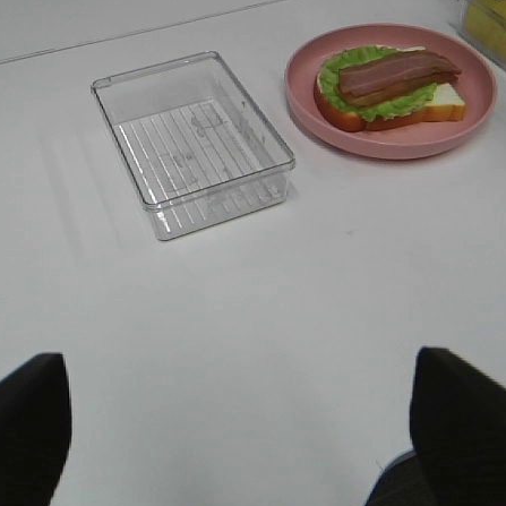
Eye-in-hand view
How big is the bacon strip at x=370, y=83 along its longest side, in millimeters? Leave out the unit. 121
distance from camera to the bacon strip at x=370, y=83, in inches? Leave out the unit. 21.7
